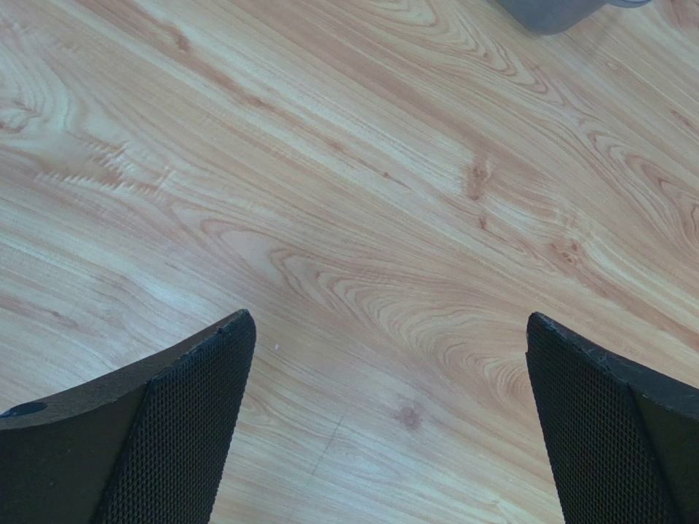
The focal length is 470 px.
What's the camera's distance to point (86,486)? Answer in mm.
Approximately 72mm.
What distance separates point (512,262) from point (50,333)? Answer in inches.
Approximately 11.1in.
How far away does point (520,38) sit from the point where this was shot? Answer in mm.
Approximately 357mm.
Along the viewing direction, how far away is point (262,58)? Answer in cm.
Approximately 30.8cm.
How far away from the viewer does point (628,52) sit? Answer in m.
Approximately 0.382m.
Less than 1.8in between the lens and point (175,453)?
No.
